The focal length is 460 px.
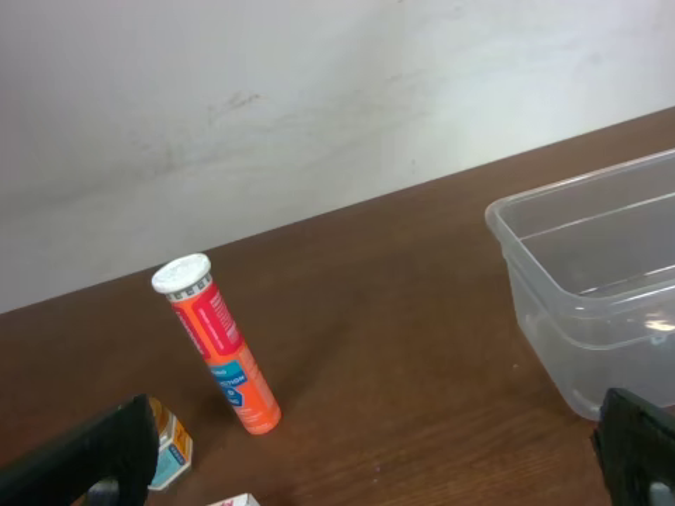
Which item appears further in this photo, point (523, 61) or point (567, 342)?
point (523, 61)

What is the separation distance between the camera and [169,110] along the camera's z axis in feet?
1.860

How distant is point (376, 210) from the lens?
0.598 metres

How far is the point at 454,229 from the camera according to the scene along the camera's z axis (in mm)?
495

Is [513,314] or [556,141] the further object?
[556,141]

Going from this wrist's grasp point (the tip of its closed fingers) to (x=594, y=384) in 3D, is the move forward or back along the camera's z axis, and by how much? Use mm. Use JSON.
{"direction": "forward", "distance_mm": 140}

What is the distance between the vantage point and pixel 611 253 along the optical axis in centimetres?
32.4

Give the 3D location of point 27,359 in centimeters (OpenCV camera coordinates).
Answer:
(-34.1, 11.7, 53.4)

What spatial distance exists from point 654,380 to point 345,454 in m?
0.187

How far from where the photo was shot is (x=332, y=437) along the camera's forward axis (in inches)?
12.09

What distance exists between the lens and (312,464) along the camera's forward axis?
29.4 centimetres

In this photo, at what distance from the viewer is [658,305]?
198mm

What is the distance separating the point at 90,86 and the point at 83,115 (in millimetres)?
36

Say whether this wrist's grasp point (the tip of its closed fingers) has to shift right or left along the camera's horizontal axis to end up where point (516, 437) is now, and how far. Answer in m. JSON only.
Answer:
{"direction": "right", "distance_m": 0.099}

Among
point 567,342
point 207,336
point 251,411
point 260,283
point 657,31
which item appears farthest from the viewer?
point 657,31

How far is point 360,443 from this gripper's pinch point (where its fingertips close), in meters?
0.220

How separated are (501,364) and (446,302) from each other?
0.088m

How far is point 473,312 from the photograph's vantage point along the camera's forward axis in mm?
370

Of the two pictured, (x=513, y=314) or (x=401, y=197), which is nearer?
(x=513, y=314)

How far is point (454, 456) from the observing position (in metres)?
0.266

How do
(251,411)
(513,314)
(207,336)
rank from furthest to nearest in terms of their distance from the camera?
1. (513,314)
2. (251,411)
3. (207,336)

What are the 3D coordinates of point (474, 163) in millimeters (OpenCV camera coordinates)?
(193, -125, 626)

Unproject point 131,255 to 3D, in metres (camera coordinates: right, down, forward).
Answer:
(-0.279, 0.003, 0.651)

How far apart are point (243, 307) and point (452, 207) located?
0.267 metres

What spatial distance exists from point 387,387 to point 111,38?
483mm

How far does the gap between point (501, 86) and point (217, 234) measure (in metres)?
0.430

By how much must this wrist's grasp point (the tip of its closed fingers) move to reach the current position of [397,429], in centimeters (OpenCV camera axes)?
(3.1, 8.2, 20.1)
